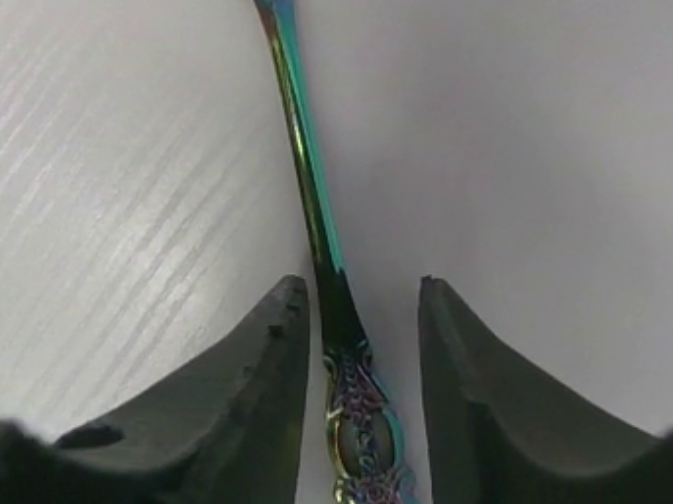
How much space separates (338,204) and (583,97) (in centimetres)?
5.4

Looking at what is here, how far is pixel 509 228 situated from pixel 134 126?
7.7 centimetres

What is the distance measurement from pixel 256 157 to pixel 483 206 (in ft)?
0.152

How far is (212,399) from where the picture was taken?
88 mm

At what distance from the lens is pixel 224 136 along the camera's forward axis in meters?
0.150

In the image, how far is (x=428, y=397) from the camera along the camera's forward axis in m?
0.126

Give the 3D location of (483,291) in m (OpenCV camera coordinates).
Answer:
(0.030, 0.008, 0.154)

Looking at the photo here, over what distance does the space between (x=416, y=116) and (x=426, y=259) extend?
0.029 meters

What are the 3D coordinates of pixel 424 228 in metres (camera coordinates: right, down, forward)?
(0.018, -0.005, 0.153)

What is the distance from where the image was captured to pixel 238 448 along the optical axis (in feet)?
0.239

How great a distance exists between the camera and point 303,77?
0.147m

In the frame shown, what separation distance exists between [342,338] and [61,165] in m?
0.065

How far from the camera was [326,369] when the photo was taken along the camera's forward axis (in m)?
0.155

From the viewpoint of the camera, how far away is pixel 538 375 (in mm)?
96

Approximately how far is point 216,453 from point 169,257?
0.089 m

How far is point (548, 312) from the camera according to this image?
155 millimetres

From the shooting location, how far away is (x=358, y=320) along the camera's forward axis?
0.153 metres

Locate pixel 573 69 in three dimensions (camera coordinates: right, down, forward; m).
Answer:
(0.048, -0.037, 0.149)
